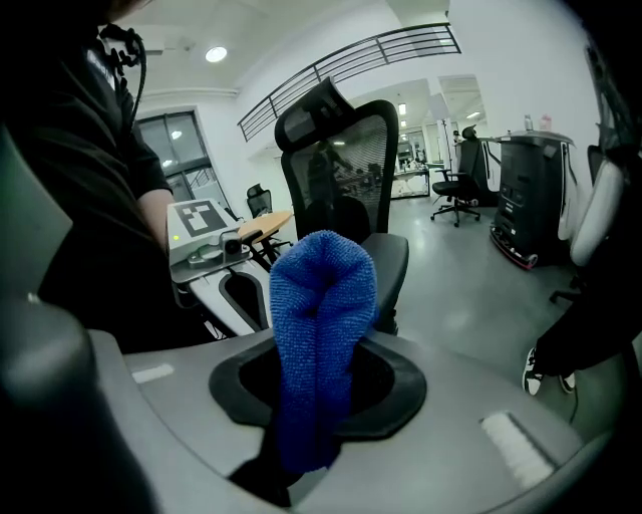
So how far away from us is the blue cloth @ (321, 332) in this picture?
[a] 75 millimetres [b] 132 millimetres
[a]
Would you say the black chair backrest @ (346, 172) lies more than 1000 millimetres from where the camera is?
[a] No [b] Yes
[a]
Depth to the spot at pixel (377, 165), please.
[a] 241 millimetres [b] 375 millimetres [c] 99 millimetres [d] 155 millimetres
[b]
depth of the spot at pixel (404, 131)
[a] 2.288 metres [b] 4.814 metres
[b]
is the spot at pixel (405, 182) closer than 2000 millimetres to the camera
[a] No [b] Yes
[a]
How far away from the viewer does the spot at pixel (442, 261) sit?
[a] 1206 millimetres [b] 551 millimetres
[a]
